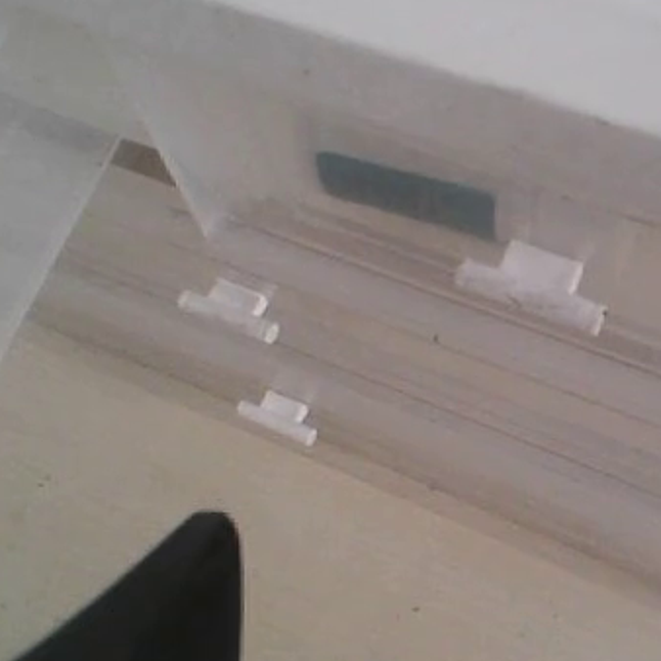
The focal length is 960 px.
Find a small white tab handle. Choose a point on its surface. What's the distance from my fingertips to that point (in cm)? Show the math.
Where the fingertips would meet: at (463, 575), depth ≈ 12.0 cm
Small white tab handle: at (536, 282), depth ≈ 18.5 cm
Forward = object depth - fingertip depth = 18.5 - 12.0 = 6.5 cm
Right of the fingertips ≈ 1.4 cm
Down from the fingertips ≈ -3.9 cm
Straight-line distance = √(forward² + right² + down²) = √(6.5² + 1.4² + (-3.9)²) = 7.7 cm
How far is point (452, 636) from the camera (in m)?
0.32
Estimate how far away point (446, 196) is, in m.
0.18
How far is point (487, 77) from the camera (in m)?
0.13
